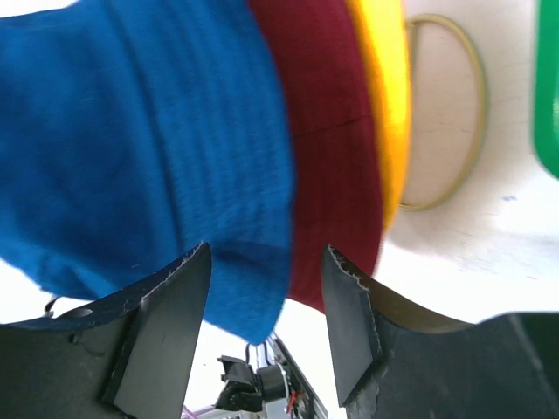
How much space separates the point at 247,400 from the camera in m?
0.59

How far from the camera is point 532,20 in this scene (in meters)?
0.17

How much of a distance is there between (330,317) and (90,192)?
0.348 feet

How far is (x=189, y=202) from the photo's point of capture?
0.462 ft

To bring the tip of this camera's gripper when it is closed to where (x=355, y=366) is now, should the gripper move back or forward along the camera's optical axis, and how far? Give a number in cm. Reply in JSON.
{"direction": "back", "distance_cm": 6.1}

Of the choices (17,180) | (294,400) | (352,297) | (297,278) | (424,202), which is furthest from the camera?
(294,400)

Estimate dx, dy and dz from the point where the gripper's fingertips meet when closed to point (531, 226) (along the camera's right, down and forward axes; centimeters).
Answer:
(14.4, -1.0, 3.6)

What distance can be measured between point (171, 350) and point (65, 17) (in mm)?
142

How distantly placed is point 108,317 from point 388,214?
11.7cm

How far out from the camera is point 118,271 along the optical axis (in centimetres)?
15.1

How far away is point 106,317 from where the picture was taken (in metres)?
0.07

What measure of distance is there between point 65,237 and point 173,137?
61 mm

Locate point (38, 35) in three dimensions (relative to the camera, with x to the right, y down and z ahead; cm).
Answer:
(-9.6, -7.1, 13.4)

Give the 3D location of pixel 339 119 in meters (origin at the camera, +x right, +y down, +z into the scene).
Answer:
(0.024, -0.039, 0.139)

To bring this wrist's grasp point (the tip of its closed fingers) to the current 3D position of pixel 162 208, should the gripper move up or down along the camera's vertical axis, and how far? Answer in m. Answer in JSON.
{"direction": "up", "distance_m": 0.019}

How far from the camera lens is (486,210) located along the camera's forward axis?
0.695 ft

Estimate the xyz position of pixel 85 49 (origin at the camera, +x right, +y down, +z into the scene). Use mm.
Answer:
(-76, -64, 131)

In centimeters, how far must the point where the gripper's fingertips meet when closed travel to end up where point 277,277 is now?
1.2

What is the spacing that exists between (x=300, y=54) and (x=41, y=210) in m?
0.12

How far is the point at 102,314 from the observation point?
0.239ft

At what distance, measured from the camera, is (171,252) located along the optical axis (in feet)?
0.49

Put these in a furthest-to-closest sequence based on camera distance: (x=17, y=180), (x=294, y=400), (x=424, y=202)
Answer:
(x=294, y=400) → (x=424, y=202) → (x=17, y=180)

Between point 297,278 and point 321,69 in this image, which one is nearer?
point 321,69

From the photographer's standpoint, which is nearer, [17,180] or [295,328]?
[17,180]

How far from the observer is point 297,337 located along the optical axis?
2.022 ft

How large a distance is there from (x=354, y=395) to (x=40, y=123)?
0.14m

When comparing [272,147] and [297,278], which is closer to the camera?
[272,147]
